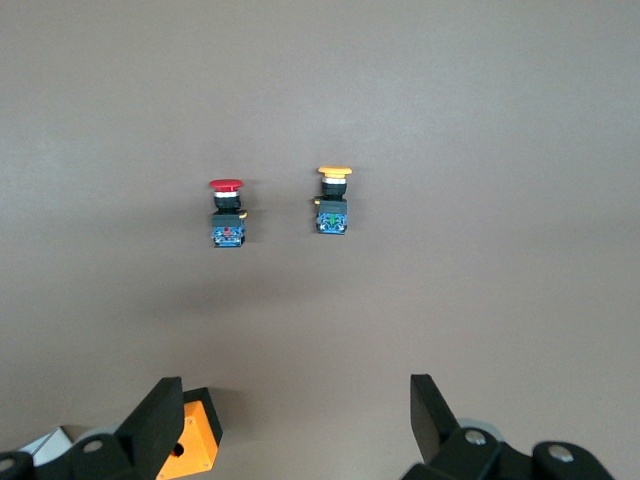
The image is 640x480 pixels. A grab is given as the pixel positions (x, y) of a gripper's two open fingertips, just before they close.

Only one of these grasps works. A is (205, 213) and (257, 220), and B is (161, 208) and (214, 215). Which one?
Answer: A

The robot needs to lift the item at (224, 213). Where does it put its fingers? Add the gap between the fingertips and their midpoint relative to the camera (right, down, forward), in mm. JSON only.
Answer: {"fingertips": [[207, 212], [256, 212]], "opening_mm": 59, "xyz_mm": [-109, -35, 467]}

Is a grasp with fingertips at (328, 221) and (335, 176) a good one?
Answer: No

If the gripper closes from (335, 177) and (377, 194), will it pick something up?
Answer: No

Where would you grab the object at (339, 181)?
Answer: [[306, 198], [353, 201]]

